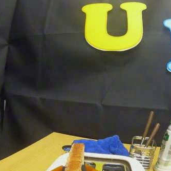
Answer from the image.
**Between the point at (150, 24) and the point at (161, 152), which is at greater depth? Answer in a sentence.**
Of the pair the point at (150, 24) and the point at (161, 152), the one farther out is the point at (150, 24).

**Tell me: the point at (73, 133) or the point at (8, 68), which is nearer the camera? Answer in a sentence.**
Of the point at (73, 133) and the point at (8, 68), nearest the camera position is the point at (73, 133).

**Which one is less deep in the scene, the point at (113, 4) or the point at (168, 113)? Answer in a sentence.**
In the comparison between the point at (113, 4) and the point at (168, 113), the closer to the camera is the point at (168, 113).

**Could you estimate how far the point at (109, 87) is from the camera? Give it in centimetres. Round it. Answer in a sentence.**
The scene depth at the point at (109, 87) is 75 cm.

